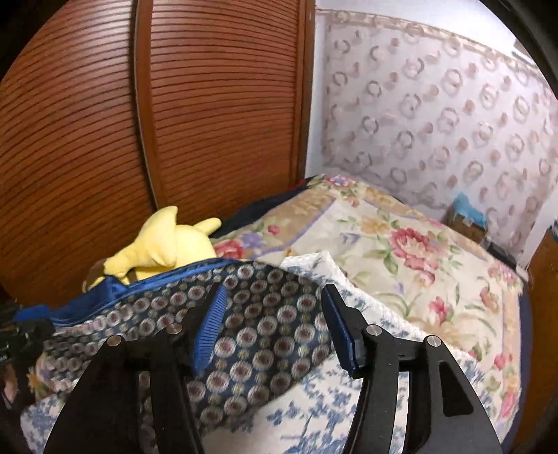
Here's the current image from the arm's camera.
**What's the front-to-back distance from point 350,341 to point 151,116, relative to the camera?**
39.3 cm

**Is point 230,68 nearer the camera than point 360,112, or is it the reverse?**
point 230,68

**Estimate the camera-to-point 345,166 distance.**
180.0 cm

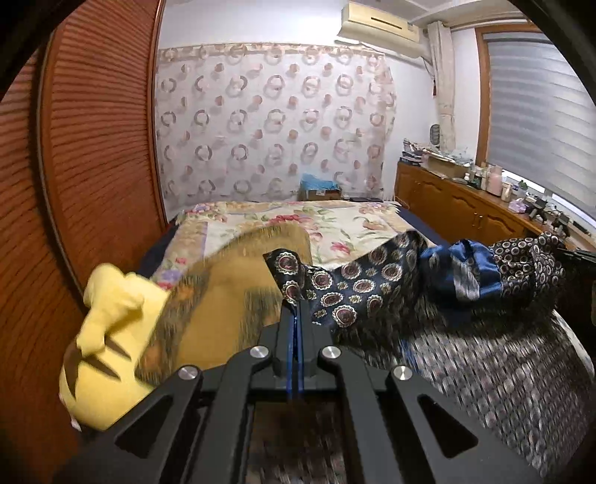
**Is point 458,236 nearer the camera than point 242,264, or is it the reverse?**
point 242,264

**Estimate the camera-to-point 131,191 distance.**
72.8 cm

